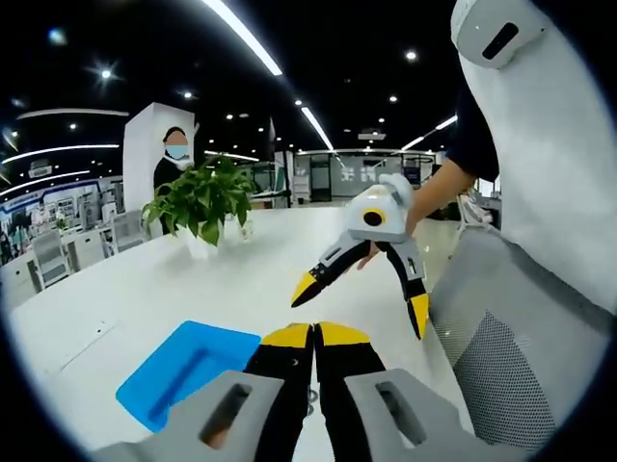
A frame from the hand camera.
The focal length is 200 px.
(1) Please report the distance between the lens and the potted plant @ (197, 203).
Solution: about 20.4 in
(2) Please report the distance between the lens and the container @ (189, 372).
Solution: about 7.2 in
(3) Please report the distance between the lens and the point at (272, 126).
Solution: about 67.6 in
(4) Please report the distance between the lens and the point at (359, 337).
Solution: about 3.4 in
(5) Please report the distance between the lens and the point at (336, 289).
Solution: about 16.3 in
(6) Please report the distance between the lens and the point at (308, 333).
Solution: about 4.0 in
